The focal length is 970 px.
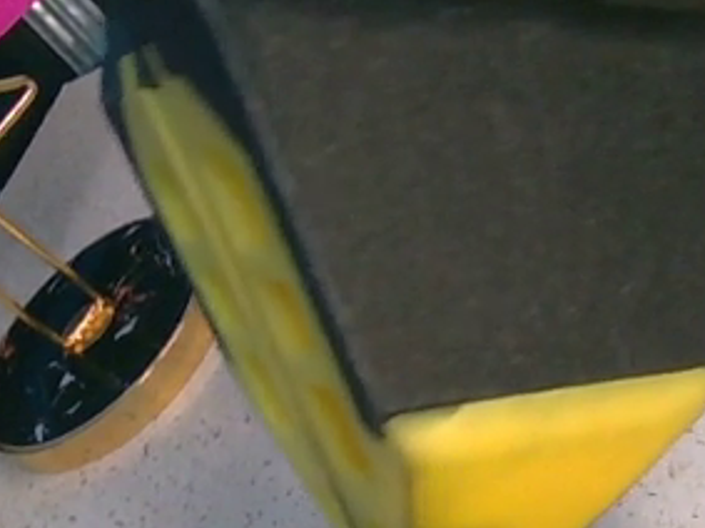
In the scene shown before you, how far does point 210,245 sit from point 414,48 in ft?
0.112

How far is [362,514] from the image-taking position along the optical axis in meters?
0.096

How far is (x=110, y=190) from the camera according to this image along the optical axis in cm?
67.3

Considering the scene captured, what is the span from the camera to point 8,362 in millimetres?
552

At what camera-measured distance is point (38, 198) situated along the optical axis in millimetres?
735

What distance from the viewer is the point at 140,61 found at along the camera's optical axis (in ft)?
0.305

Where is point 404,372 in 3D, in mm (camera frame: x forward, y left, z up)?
(77, -4, -9)

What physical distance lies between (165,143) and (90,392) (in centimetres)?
41.5

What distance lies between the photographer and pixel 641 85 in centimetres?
8.1

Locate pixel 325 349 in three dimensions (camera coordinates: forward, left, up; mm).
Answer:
(82, 2, -7)

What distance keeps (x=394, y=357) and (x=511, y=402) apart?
0.039 feet

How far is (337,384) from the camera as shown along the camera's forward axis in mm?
84

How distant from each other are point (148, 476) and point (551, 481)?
1.278ft

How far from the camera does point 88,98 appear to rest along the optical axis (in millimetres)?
810

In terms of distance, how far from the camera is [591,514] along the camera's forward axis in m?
0.097

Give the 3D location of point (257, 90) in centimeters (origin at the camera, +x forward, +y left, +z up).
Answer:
(7.0, 0.6, 1.2)

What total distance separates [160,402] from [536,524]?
40.1 cm
